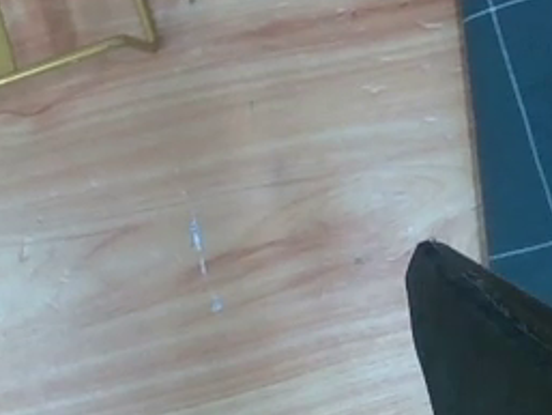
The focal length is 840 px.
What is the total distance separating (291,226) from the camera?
1.207ft

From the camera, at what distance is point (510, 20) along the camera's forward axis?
345 mm

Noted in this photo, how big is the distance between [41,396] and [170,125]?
0.134 meters

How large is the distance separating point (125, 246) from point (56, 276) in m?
0.034

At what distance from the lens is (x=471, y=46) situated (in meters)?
0.352

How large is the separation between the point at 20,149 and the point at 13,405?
11.5 cm

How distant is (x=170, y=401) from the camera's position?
37.2 cm

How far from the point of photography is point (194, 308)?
0.370m

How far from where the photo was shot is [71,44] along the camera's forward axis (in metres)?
0.364

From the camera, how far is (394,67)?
0.364 meters

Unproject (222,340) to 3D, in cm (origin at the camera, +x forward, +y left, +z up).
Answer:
(37.1, 2.4, -5.8)

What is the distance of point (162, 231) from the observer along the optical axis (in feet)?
1.208

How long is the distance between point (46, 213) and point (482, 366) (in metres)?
0.281

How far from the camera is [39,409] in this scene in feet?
1.222

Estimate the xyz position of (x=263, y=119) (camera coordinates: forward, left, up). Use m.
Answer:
(0.366, 0.006, 0.039)

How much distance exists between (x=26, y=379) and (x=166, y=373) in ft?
0.208

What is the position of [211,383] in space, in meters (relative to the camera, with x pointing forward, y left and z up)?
(0.372, 0.029, -0.077)
